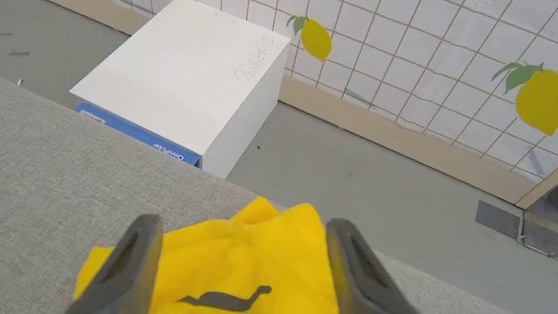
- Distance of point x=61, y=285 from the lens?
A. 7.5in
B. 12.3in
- A
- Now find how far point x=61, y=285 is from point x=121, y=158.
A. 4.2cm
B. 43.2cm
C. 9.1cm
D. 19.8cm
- C
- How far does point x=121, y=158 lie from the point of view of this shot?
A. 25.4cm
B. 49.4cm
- A
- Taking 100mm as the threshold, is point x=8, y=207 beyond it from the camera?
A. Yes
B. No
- A
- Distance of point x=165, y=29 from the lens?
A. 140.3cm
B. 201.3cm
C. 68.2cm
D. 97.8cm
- C
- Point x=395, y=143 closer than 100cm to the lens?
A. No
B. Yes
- B
